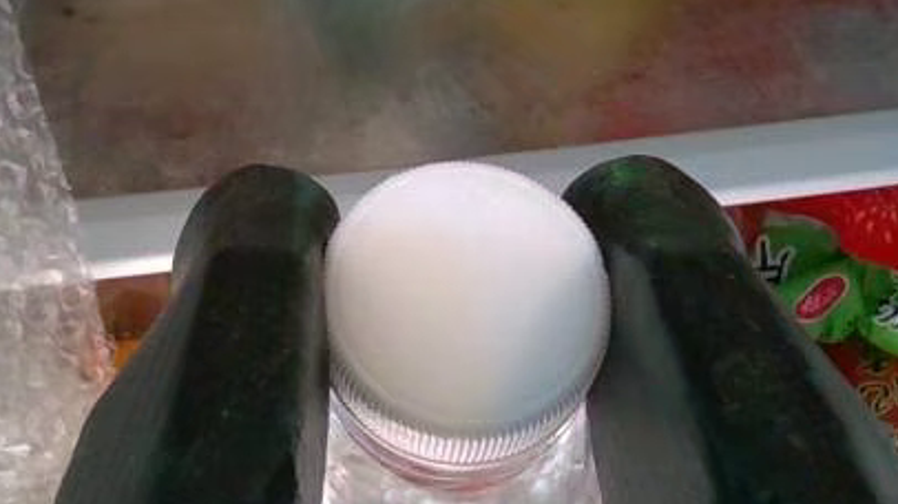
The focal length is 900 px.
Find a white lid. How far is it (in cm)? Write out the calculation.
Location: (465, 281)
Edge pixels: (466, 164), (466, 465)
Size in the image = 465 − 164 = 301 px
Actual size ≈ 2.9 cm
Depth = focal length × actual size ÷ size in the image = 900 × 2.9 ÷ 301 = 8.7 cm
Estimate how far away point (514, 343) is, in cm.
8.2
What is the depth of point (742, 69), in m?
0.396
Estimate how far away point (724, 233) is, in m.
0.087
